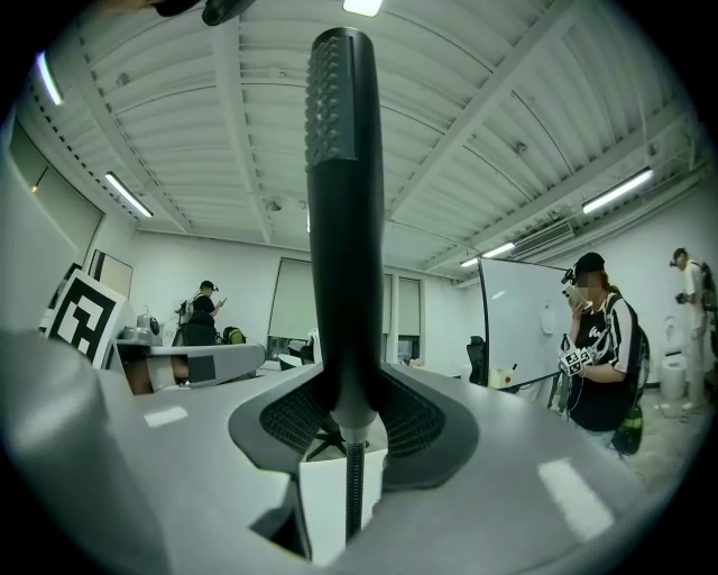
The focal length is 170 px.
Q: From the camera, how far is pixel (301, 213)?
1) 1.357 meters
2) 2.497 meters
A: 2
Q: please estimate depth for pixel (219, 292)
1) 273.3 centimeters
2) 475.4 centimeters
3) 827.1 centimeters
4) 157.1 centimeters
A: 1
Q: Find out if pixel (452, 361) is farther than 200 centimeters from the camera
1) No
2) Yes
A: 2
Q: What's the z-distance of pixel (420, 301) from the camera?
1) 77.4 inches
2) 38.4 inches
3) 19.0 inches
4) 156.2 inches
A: 4
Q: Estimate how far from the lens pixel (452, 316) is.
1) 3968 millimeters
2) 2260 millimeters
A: 1
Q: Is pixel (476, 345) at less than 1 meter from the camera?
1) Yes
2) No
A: 2
